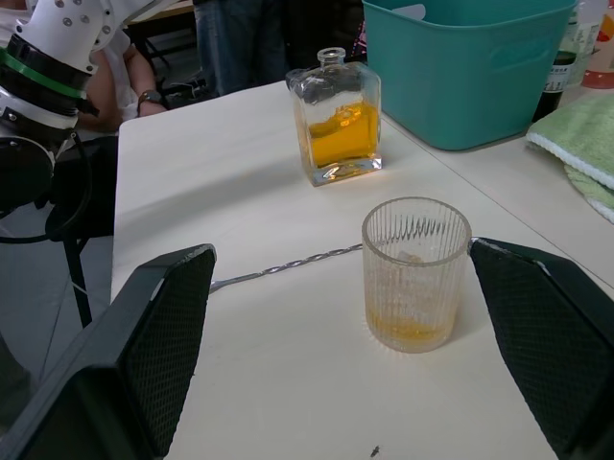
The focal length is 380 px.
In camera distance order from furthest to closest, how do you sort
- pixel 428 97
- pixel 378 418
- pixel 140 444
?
1. pixel 428 97
2. pixel 378 418
3. pixel 140 444

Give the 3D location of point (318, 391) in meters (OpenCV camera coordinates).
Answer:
(0.007, 0.114, 0.261)

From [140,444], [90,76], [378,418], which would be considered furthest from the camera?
[90,76]

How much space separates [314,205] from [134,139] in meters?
0.358

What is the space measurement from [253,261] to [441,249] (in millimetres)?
180

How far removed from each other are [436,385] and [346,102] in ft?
0.931

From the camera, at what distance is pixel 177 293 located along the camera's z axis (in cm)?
7.5

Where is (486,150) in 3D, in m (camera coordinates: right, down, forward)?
(0.222, -0.096, 0.467)

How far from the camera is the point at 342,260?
1.159 feet

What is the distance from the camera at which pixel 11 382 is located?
0.863m

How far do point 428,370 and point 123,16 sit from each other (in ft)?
1.248

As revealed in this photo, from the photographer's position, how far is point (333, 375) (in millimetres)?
269

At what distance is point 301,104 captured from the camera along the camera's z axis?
1.310 ft

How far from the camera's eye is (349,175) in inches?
17.89

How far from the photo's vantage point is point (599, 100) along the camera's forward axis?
1.335ft

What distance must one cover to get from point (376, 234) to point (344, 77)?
0.669 feet

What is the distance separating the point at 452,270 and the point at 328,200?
222 millimetres

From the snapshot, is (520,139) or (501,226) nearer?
(501,226)

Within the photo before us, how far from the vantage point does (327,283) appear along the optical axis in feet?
1.098

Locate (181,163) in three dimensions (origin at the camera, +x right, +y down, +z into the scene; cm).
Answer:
(-17.8, -9.0, 52.4)

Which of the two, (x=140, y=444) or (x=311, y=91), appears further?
(x=311, y=91)

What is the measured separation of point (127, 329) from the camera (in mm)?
60

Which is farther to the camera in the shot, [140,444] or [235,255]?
[235,255]
